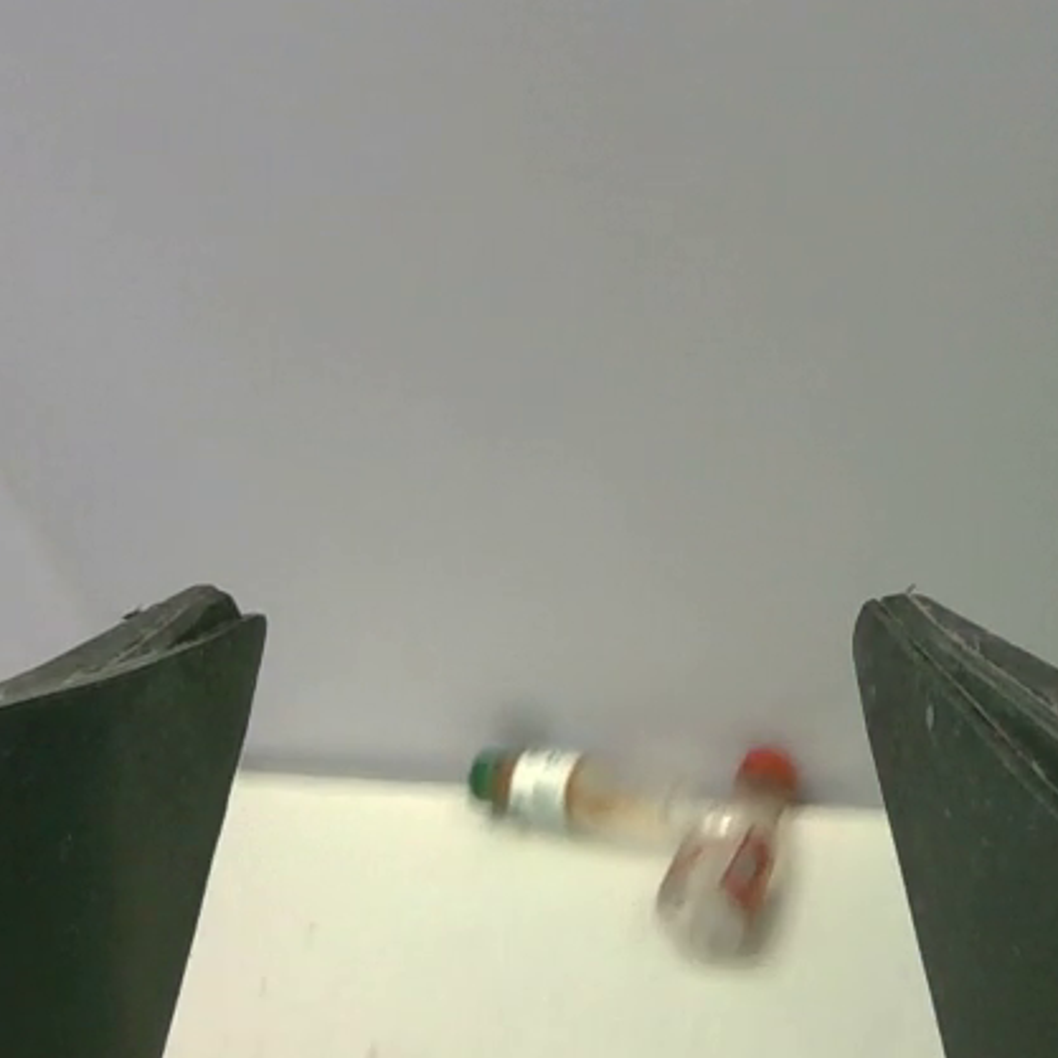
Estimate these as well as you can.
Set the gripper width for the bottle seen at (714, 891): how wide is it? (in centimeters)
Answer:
About 6.1 cm
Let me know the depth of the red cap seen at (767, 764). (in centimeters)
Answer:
About 76.6 cm
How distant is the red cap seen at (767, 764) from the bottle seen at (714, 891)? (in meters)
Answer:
About 0.127 m
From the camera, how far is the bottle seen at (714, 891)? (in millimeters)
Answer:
About 660 mm
